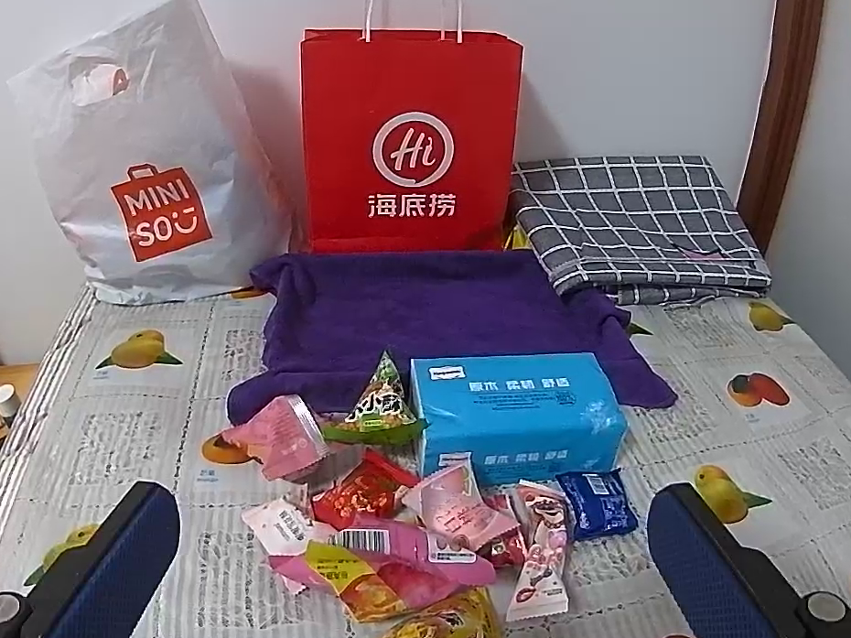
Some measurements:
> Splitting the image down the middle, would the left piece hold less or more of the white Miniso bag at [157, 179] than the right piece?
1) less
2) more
2)
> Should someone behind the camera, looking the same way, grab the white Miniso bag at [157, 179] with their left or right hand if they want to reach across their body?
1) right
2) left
1)
